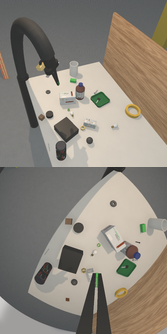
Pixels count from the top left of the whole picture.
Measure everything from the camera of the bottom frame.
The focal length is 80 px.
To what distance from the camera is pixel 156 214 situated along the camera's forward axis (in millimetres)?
918

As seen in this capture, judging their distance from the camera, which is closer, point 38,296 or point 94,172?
point 38,296

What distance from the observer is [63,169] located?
2.343ft

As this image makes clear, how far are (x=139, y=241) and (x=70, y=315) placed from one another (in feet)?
8.506

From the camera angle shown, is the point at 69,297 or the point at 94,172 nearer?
the point at 69,297

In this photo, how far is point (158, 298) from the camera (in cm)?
30.2

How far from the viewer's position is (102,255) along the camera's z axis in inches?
16.45

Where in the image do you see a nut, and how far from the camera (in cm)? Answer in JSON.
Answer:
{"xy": [99, 245], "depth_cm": 39.4}

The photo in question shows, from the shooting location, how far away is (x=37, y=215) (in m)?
0.960

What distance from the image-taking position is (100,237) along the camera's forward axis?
15.13 inches

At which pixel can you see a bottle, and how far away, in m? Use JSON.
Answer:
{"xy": [131, 251], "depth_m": 0.299}

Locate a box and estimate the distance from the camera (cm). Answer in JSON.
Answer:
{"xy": [113, 238], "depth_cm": 30.6}

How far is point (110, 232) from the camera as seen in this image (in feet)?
0.977

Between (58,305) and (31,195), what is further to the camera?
(31,195)

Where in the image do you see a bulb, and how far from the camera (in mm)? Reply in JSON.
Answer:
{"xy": [94, 252], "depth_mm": 388}

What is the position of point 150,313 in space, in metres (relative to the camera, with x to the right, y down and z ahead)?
(0.431, 0.432, 0.276)

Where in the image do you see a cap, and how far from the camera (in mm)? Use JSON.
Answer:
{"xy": [78, 227], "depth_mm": 345}

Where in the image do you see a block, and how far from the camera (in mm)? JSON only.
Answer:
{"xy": [68, 221], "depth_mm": 330}

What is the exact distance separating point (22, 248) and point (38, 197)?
865mm

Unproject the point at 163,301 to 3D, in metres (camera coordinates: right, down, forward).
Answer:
(0.503, 0.343, 0.247)

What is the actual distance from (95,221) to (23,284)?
6.756 feet

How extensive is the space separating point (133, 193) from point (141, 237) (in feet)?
0.844

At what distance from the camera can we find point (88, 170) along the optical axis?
2.413 feet
